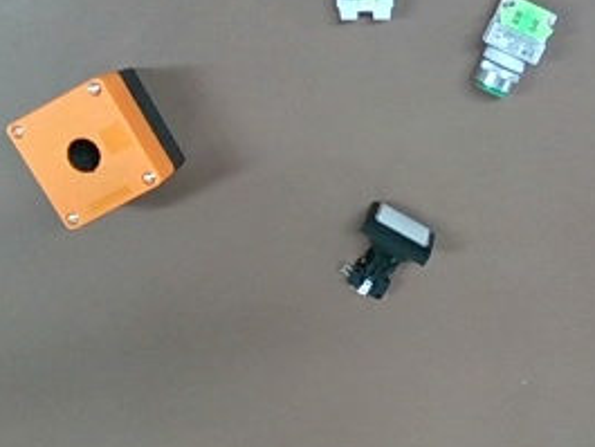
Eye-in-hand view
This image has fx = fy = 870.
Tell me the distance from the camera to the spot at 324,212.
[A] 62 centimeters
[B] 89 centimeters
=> A
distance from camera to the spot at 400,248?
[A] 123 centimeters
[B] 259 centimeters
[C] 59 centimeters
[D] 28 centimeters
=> C
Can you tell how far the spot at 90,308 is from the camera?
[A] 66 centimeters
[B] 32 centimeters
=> A
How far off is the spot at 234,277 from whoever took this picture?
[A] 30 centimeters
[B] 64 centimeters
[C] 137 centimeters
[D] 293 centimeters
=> B
